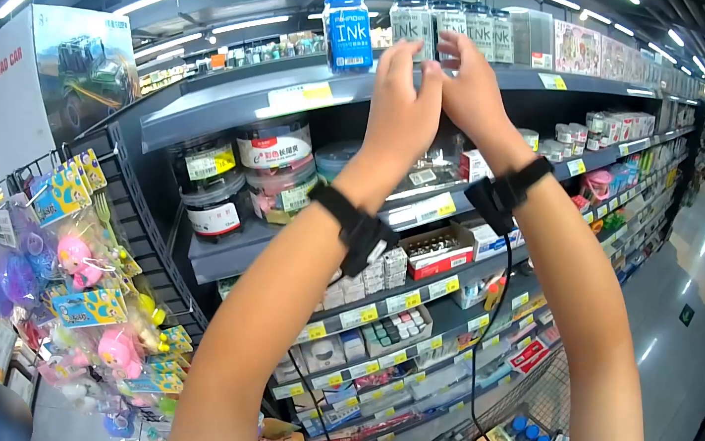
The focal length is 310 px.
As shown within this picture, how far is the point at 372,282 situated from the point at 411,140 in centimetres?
44.3

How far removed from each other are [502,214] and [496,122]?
10.2cm

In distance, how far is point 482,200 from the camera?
0.32m

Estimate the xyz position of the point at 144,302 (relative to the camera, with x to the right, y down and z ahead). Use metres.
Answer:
(-0.306, 0.124, 0.363)

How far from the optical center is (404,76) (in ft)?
0.90

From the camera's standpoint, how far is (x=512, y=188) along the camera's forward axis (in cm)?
26.2

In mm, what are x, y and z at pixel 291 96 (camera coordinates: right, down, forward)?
(-80, -162, 372)

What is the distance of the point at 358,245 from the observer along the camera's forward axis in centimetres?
29.7

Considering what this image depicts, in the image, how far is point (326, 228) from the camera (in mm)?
266

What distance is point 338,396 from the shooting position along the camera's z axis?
34.72 inches

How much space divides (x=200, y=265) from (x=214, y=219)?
80mm

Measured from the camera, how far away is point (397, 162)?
0.27 m

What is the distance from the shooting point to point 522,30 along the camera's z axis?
475 millimetres

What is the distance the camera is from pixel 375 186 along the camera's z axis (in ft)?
0.89

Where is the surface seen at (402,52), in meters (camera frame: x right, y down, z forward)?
(0.054, -0.180, 0.290)
